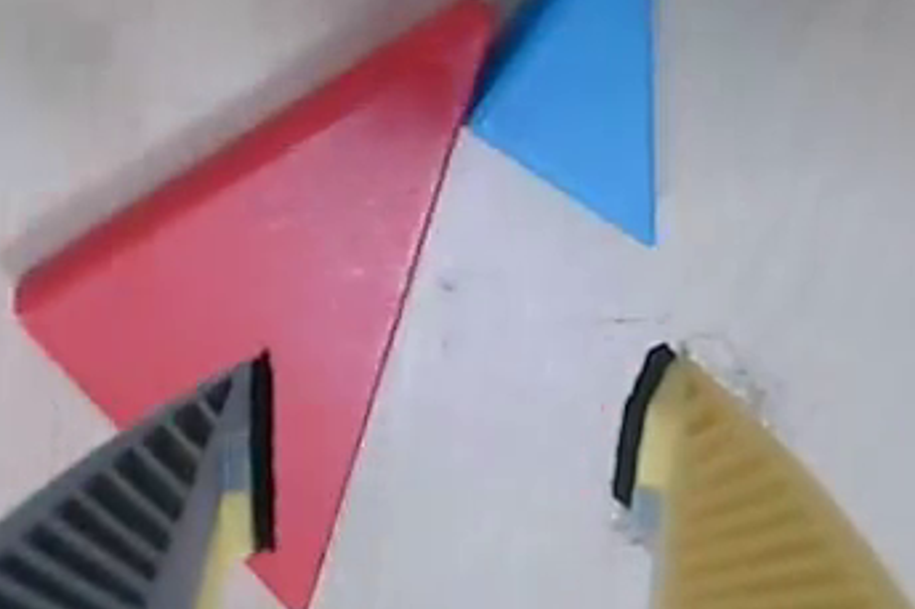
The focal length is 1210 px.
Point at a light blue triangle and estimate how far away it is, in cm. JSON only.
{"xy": [583, 75], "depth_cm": 15.3}
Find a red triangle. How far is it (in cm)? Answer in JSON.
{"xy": [275, 261], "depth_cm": 15.6}
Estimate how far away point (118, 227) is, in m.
0.155
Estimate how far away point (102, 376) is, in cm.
16.0
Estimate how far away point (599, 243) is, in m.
0.170
